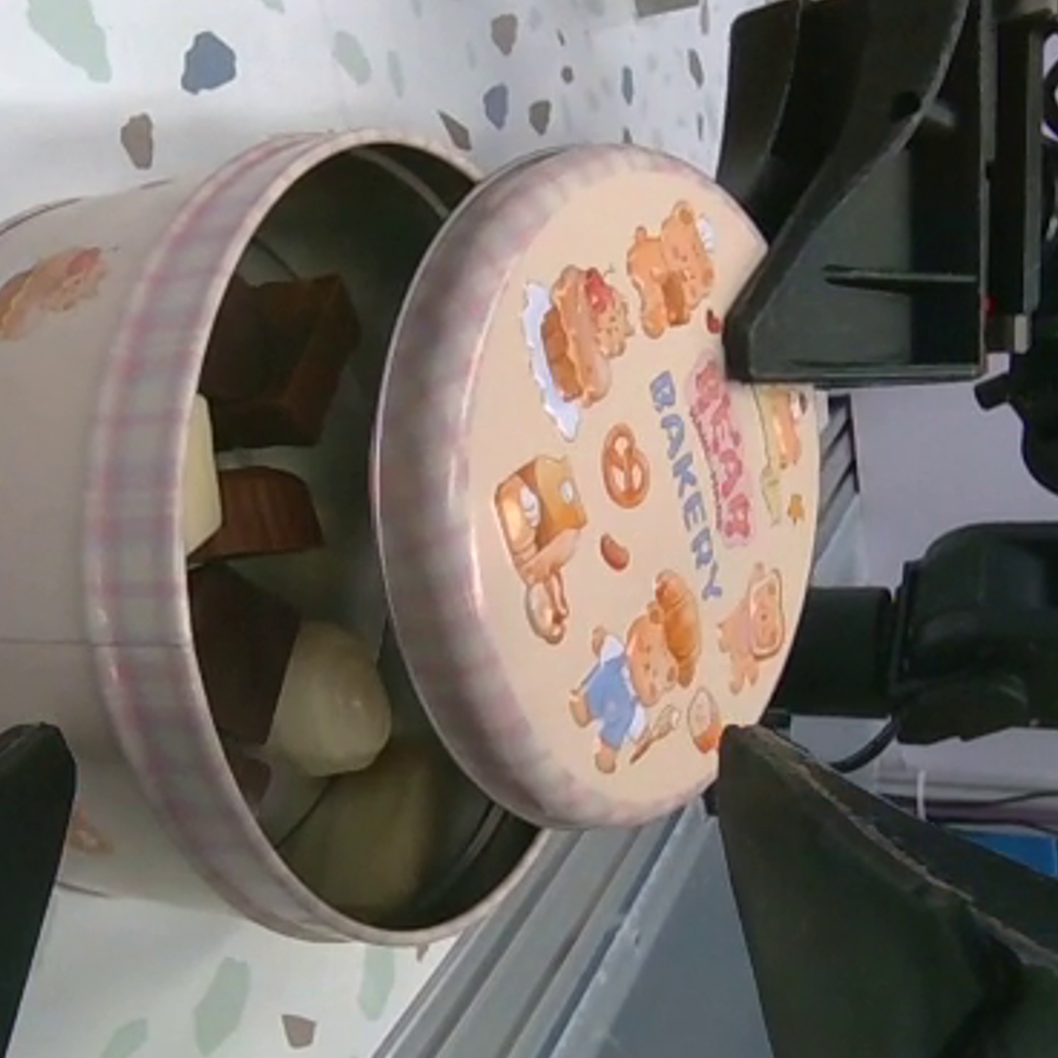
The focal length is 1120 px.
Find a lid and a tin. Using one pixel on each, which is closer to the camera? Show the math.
Lid: at (619, 498), depth ~ 20.4 cm
Tin: at (44, 539), depth ~ 14.3 cm
Comparison: 14.3 < 20.4
Closer: tin
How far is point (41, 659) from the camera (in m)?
0.146
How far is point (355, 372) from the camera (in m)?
0.244
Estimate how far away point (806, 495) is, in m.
0.262
